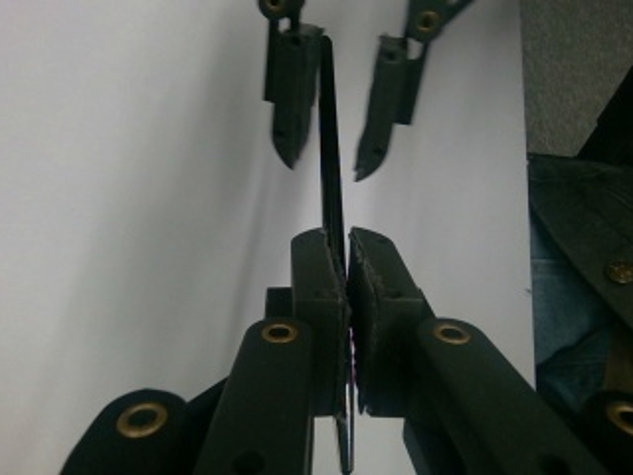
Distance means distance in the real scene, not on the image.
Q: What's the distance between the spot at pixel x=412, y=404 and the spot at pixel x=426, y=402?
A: 0.6 cm
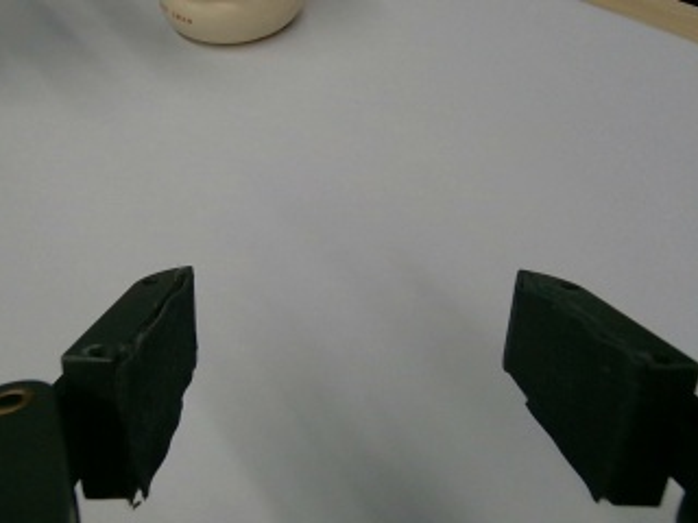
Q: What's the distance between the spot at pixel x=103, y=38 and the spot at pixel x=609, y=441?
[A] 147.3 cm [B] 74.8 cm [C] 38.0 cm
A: C
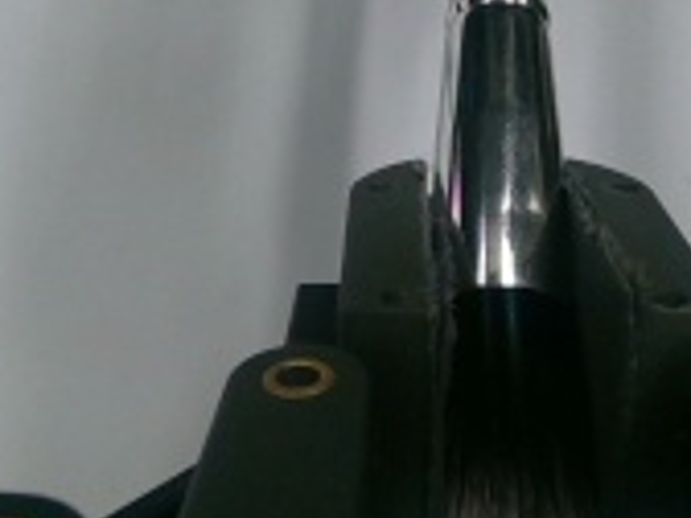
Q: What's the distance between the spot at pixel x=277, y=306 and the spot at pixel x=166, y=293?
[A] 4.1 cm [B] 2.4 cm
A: B
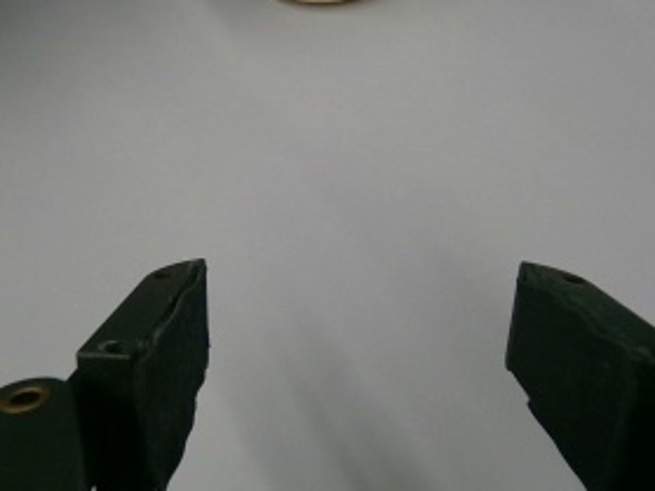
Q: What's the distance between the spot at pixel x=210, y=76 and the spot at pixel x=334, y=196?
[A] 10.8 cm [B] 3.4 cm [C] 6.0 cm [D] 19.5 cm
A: A
